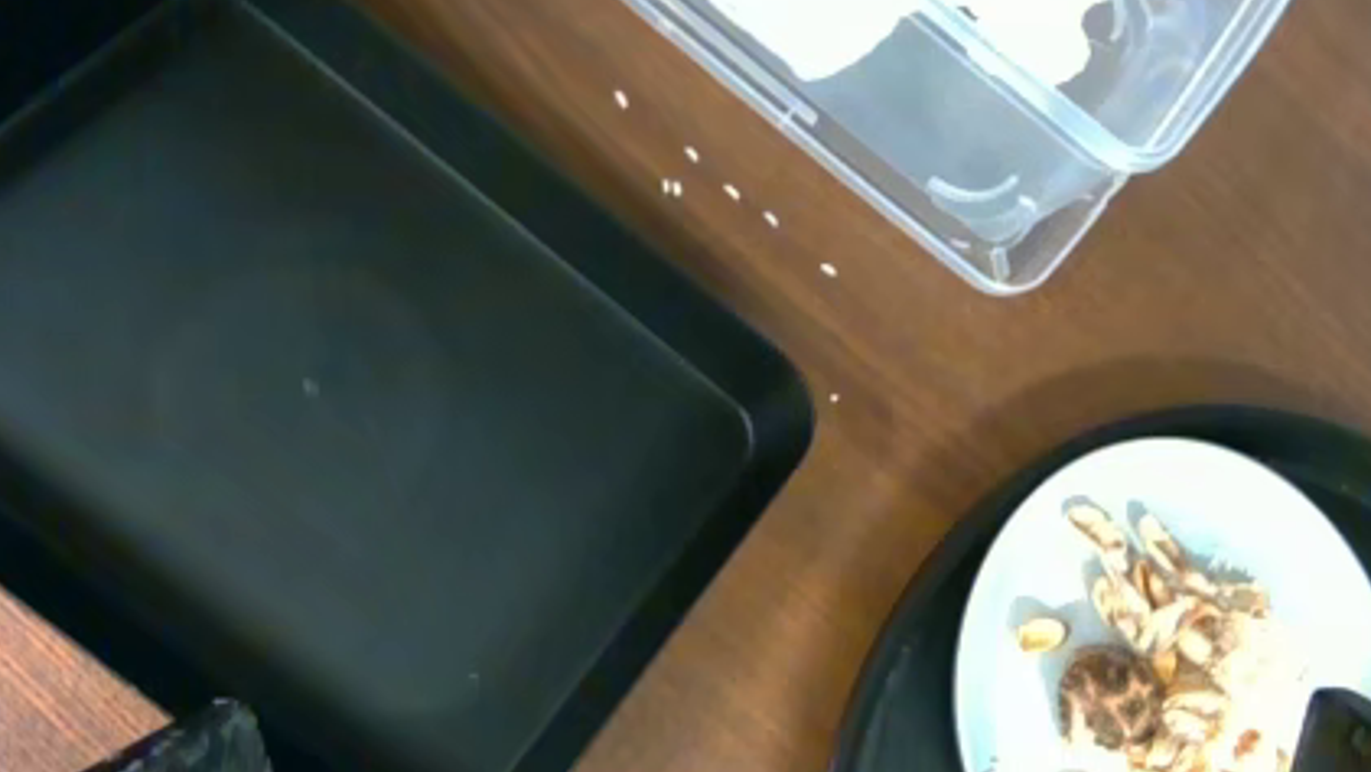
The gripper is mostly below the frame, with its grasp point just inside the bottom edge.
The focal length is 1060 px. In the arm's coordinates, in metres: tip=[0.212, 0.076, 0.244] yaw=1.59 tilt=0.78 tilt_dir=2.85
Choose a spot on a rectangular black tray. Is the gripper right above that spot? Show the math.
Rectangular black tray: at (239, 412)
Where the gripper would land: (553, 698)
Gap right in the image ≈ -0.101 m
Gap up in the image ≈ 0.084 m
Image right, in the arm's axes = (cos(yaw), sin(yaw)) = (cos(1.59), sin(1.59)) = (-0.019, 1.000)
Image up, in the arm's axes = (-sin(yaw), cos(yaw)) = (-1.000, -0.019)
Move = gap right · image right + gap up · image up = -0.101 · (-0.019, 1.000) + 0.084 · (-1.000, -0.019) = (-0.082, -0.103) m
Target = tip + move = (0.212, 0.076) + (-0.082, -0.103) = (0.130, -0.027) m
Distance to move = √((-0.082)² + (-0.103)²) = 0.132 m
Lined up (within 0.02 m)? 0.132 ≥ 0.02, so no
